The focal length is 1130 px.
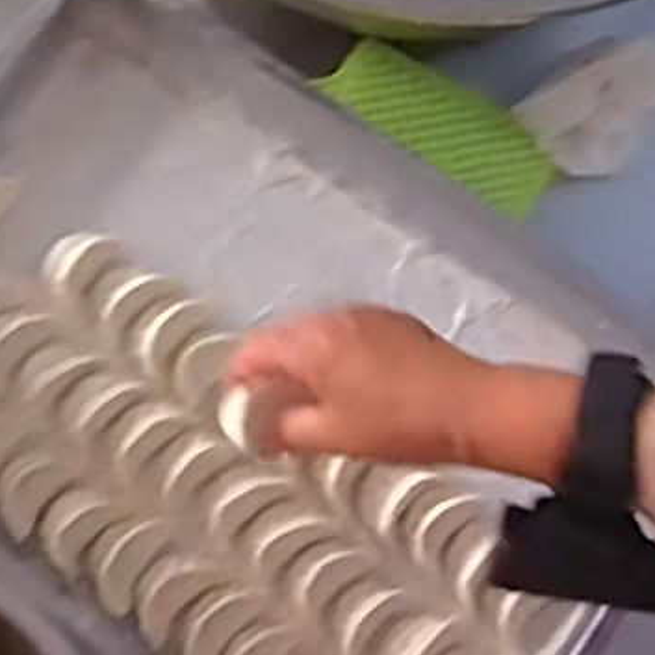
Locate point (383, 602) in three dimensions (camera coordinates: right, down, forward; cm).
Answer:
(3.1, 16.0, 65.9)

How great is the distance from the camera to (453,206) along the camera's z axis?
2.295ft

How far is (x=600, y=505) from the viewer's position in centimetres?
45.4

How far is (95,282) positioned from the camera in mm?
690

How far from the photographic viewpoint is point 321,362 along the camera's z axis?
1.614ft

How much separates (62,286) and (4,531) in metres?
0.150

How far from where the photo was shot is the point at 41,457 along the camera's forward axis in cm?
65.8

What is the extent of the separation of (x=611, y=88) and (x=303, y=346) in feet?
1.162

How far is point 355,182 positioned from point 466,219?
0.251 feet

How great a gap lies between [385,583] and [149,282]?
0.745ft

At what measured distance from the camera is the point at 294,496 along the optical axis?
0.666 meters

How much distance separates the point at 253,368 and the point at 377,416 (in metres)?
0.075

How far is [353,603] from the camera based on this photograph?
2.157ft

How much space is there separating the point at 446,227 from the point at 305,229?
0.089 m

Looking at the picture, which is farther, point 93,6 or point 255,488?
point 93,6

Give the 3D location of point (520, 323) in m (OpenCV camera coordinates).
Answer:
(0.120, -0.002, 0.729)

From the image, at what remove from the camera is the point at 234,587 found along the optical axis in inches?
25.50

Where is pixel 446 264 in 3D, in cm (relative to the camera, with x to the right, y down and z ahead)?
(7.4, -4.0, 73.0)

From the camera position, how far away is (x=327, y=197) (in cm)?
73.6
